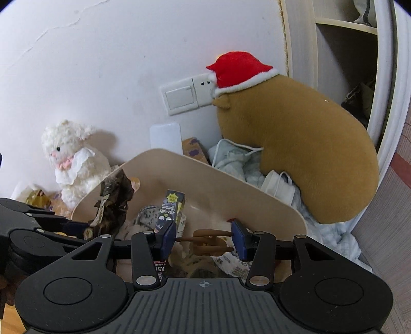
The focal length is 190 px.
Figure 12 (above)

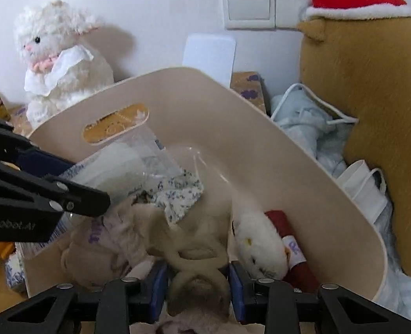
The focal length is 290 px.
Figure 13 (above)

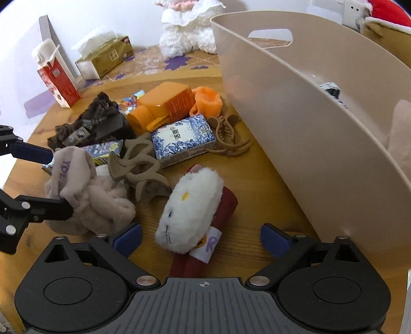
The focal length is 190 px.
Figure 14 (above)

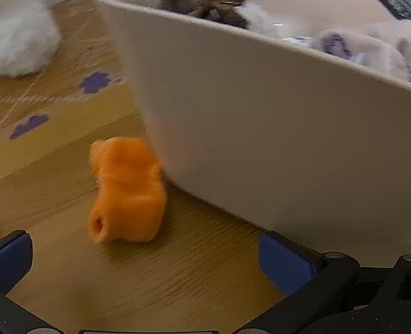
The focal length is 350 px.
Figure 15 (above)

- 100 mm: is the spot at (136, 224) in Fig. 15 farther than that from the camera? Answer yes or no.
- Yes.
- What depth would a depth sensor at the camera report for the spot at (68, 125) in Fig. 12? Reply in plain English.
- Close to 358 mm.
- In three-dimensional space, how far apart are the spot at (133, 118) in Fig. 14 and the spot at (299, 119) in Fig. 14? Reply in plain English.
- About 175 mm.
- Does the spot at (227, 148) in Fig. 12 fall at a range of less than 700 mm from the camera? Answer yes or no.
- Yes.
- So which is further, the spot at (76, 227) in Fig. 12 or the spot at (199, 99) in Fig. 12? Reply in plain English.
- The spot at (199, 99) in Fig. 12 is further.
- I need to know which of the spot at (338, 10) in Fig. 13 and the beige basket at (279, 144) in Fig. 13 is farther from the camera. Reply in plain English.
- The spot at (338, 10) in Fig. 13 is more distant.
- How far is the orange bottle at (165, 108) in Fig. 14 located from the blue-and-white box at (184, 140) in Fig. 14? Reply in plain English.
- Looks like 48 mm.
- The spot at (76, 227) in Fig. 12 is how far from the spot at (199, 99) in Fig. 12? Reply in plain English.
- It's about 429 mm.
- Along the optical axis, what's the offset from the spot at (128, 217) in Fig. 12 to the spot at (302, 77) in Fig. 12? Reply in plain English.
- The spot at (302, 77) in Fig. 12 is 158 mm farther back.
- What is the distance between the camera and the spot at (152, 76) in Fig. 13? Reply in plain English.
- 307 mm from the camera.
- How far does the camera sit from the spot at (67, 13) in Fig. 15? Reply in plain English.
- Depth: 335 mm.
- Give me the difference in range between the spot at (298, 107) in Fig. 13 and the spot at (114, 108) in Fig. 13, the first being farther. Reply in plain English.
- Around 120 mm deeper.
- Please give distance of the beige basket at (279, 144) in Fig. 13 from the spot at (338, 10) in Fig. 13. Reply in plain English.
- They're about 231 mm apart.
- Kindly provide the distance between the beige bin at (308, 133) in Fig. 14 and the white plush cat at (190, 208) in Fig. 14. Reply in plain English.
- 87 mm
